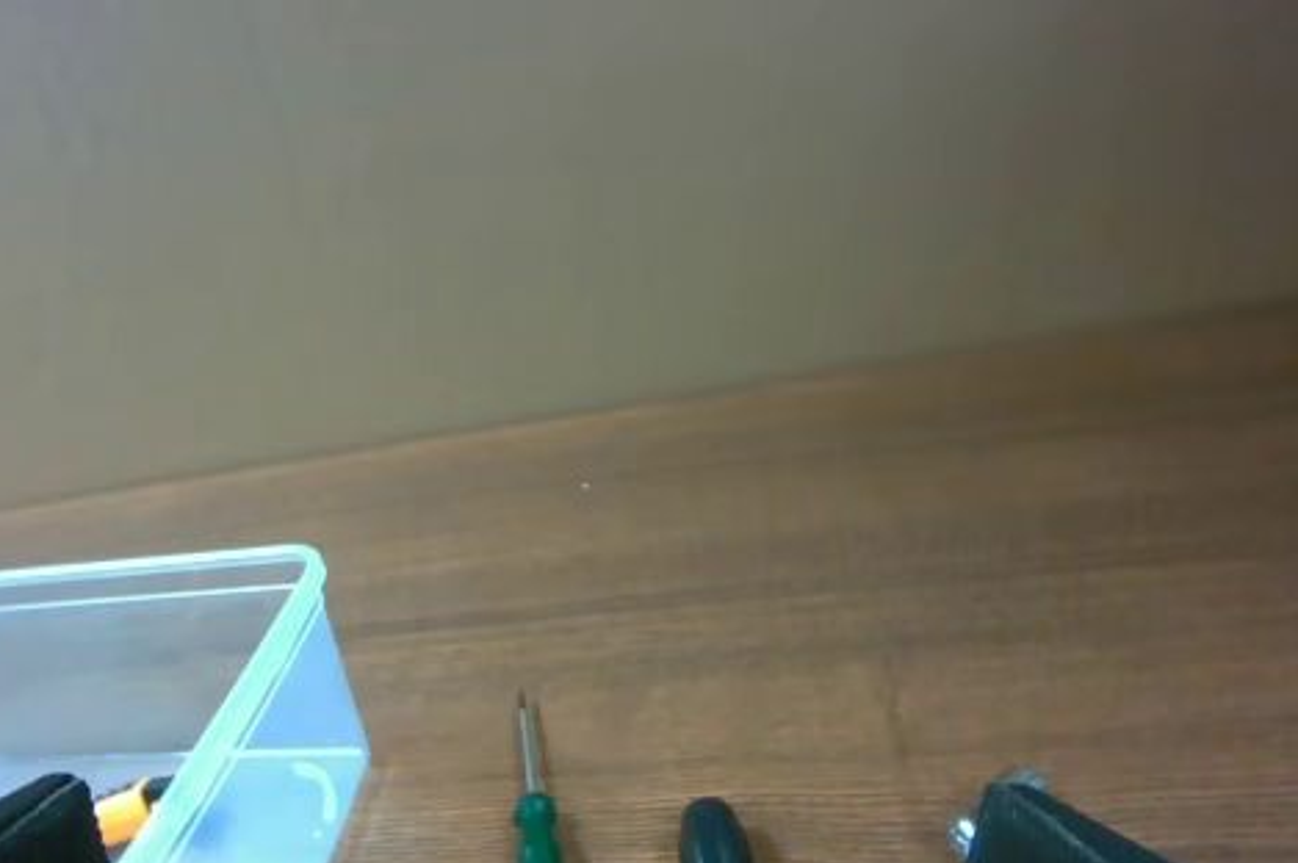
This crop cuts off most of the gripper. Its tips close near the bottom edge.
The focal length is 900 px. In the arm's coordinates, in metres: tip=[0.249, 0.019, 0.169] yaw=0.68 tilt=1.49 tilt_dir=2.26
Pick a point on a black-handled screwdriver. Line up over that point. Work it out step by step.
Black-handled screwdriver: at (709, 845)
Spot straight below the gripper: below the image
Offset right in the image ≈ 0.020 m
Offset up in the image ≈ 0.130 m
Image right, in the arm's axes = (cos(yaw), sin(yaw)) = (cos(0.68), sin(0.68)) = (0.778, 0.629)
Image up, in the arm's axes = (-sin(yaw), cos(yaw)) = (-0.629, 0.778)
Move = offset right · image right + offset up · image up = 0.020 · (0.778, 0.629) + 0.130 · (-0.629, 0.778) = (-0.066, 0.114) m
Target = tip + move = (0.249, 0.019) + (-0.066, 0.114) = (0.183, 0.133) m
Distance to move = √((-0.066)² + 0.114²) = 0.132 m
Already lined up (within 0.02 m)? 0.132 ≥ 0.02, so no
